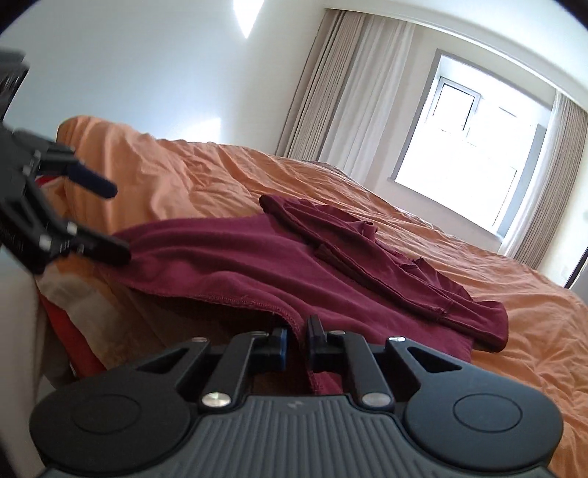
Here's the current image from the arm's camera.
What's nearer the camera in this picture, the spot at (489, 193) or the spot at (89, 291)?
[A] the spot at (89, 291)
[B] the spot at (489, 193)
A
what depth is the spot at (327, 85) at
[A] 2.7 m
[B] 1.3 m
A
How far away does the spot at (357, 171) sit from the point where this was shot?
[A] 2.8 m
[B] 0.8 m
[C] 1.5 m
A
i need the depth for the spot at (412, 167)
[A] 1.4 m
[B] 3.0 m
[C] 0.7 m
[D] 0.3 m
B
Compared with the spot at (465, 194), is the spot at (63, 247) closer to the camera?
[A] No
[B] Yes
B
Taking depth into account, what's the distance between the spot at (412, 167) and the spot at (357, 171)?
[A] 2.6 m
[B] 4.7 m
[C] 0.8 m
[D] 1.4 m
C
